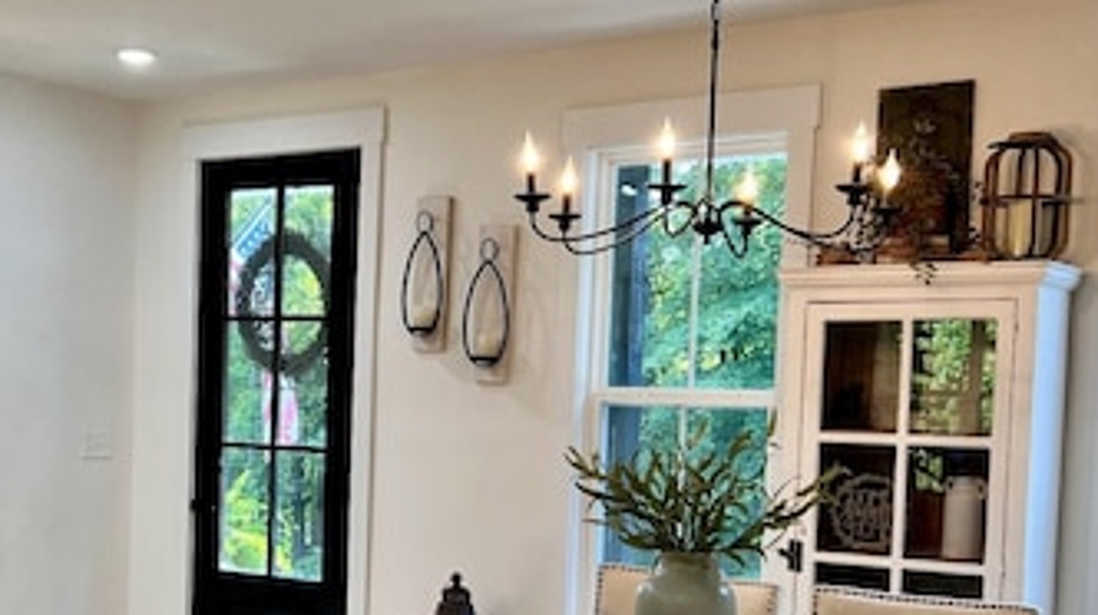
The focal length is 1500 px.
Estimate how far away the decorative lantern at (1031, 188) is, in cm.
425.4
